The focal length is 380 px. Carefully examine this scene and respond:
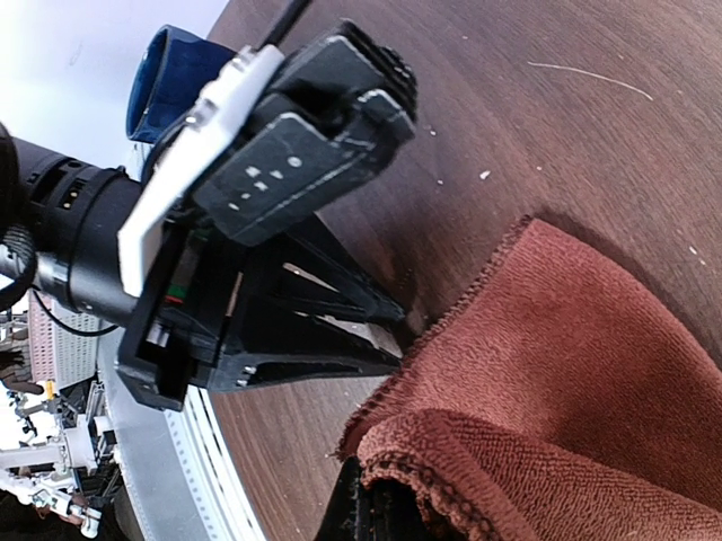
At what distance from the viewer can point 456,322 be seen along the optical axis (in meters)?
0.150

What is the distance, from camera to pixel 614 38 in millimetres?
111

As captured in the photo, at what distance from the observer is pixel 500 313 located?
0.138 metres

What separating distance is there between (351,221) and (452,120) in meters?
0.074

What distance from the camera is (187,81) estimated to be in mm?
212

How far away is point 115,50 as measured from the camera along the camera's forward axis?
361 mm

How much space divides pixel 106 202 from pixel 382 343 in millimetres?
136

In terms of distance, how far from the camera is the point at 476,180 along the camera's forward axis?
15.4 centimetres

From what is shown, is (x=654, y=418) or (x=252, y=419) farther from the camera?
(x=252, y=419)

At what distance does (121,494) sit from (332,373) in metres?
0.894

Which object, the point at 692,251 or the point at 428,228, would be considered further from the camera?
the point at 428,228

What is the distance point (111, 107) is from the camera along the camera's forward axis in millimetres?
432

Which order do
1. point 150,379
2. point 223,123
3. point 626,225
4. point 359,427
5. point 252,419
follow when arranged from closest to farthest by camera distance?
1. point 223,123
2. point 150,379
3. point 626,225
4. point 359,427
5. point 252,419

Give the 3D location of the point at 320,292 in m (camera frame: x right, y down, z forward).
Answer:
(-0.020, 0.011, 0.171)

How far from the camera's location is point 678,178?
10.1 centimetres

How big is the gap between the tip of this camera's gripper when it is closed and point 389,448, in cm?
2.4

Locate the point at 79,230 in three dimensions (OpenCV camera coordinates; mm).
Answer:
(-96, -13, 102)

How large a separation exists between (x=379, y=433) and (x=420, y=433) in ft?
0.035

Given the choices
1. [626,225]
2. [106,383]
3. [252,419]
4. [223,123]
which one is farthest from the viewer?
[106,383]

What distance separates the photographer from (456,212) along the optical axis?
16.0cm

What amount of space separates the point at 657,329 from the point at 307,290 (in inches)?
5.56

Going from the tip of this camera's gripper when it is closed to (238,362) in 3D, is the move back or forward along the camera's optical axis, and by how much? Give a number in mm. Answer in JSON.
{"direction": "forward", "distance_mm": 24}

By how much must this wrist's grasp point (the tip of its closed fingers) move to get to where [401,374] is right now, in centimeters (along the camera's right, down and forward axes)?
(1.3, -0.8, 6.9)

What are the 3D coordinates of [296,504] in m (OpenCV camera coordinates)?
(-0.049, 0.164, 0.228)

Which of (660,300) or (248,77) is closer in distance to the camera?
(248,77)

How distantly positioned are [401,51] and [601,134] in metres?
0.114

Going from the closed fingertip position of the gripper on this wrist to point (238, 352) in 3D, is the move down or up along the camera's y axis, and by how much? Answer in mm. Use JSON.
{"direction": "up", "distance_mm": 29}
